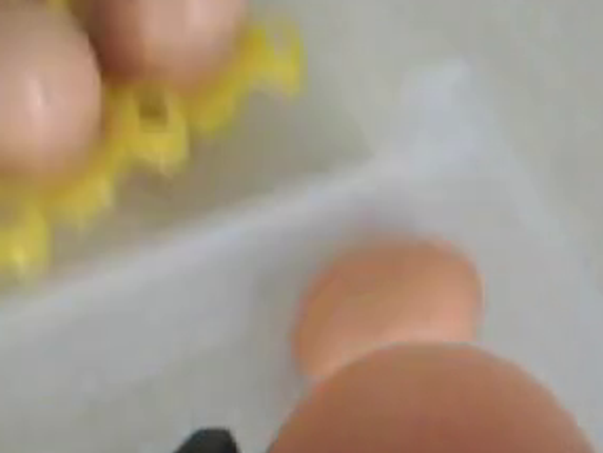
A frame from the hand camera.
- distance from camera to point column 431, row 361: 10.9 centimetres
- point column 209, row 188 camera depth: 33.7 centimetres
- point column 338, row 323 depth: 29.0 centimetres
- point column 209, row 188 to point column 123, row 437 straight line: 8.3 centimetres
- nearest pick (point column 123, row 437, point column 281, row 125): point column 123, row 437
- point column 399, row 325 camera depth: 28.2 centimetres
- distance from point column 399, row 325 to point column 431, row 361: 17.4 centimetres
